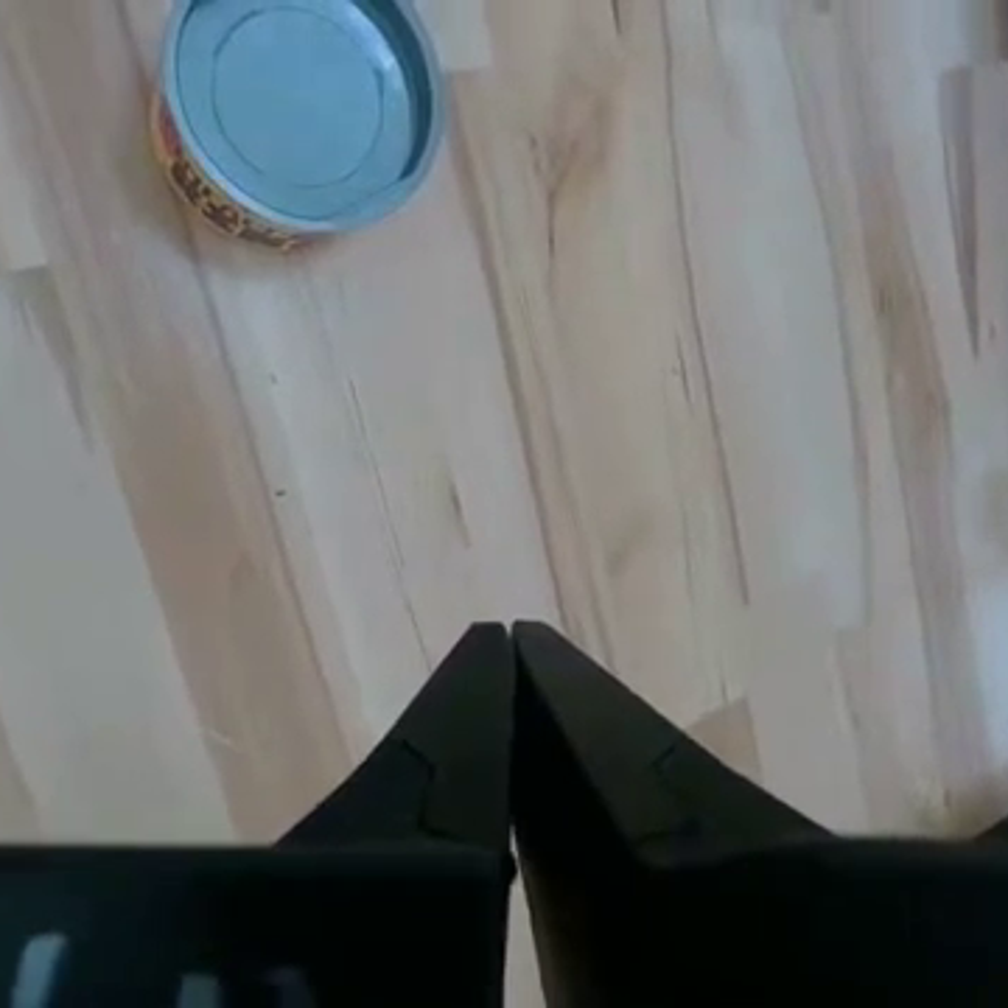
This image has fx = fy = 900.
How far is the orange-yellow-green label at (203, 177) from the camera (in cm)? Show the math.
Actual size ≈ 4.0 cm
Edge pixels: (153, 126), (273, 247)
Size in pixels = √((273 - 153)² + (247 - 126)²) = 170 px
Depth = focal length × actual size / size in pixels = 900 × 4.0 / 170 = 21.2 cm
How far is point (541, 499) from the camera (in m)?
0.278
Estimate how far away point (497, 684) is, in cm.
8.6
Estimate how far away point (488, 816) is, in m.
0.062
